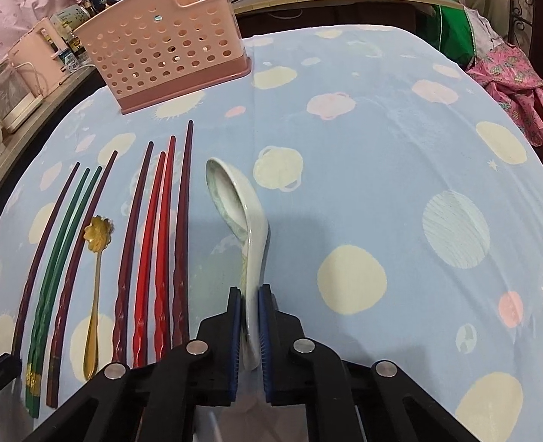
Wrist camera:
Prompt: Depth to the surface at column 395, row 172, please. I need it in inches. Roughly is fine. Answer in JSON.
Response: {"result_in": 6}

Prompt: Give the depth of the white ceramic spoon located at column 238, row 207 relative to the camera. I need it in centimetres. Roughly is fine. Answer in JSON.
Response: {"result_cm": 15}

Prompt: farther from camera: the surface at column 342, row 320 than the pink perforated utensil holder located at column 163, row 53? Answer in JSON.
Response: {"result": false}

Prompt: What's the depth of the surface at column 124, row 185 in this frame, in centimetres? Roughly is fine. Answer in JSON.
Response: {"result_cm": 20}

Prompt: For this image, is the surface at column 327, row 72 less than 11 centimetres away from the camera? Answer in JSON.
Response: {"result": false}

